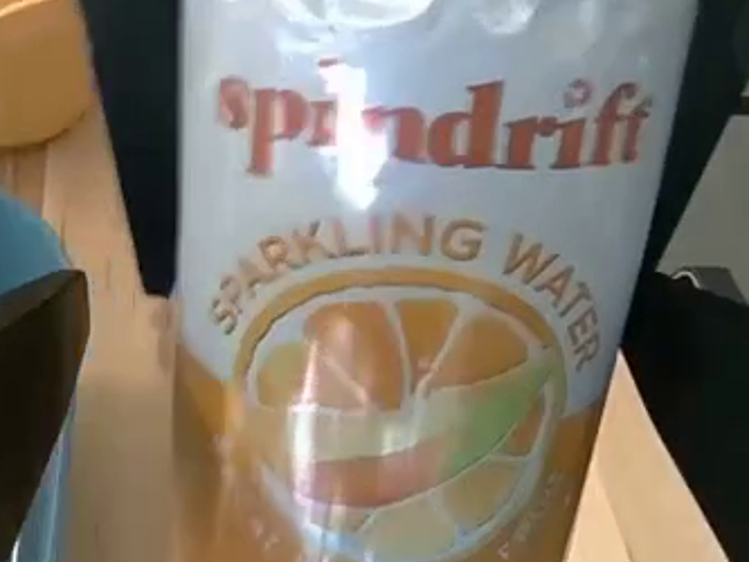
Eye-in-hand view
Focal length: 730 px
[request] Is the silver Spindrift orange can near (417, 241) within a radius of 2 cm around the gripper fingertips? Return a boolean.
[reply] False
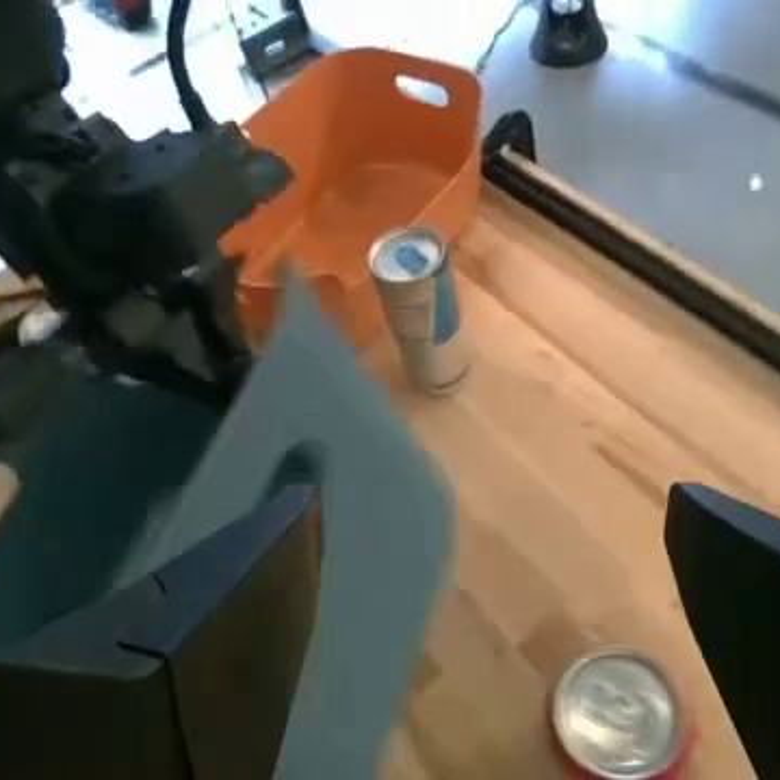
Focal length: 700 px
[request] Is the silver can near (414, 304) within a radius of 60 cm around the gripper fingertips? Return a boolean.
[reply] True
